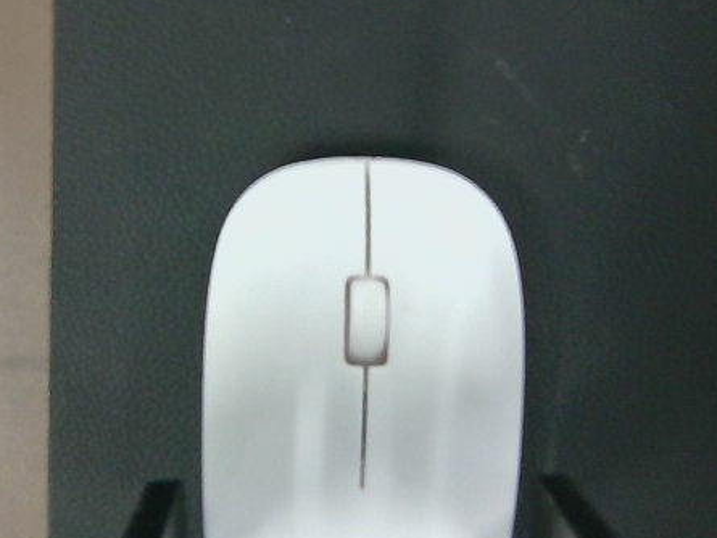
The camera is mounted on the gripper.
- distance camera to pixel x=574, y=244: 0.155 m
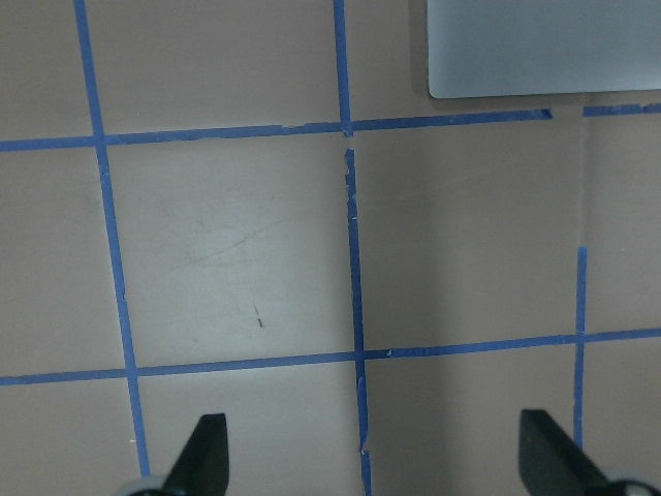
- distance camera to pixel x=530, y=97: 0.474 m
